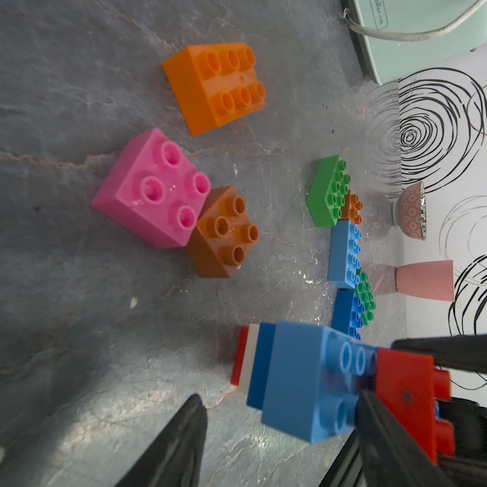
[request] In a nearest-first ordering of the blue brick at [324, 366] and the green brick at [332, 179] by distance from the camera, would placing the green brick at [332, 179] first be wrong or correct?
Options: correct | wrong
[reply] wrong
[request] To tow the green brick at [332, 179] toward the nearer side edge of the picture, do you pull it right?
Options: no | yes
[reply] yes
[request] Poking the blue brick at [324, 366] so it moves toward the image's vertical centre line: left or right side?
Options: left | right
[reply] right
[request] Suppose the image is a map with north at the top. Is the green brick at [332, 179] north of the blue brick at [324, 366]?
Options: yes | no
[reply] yes
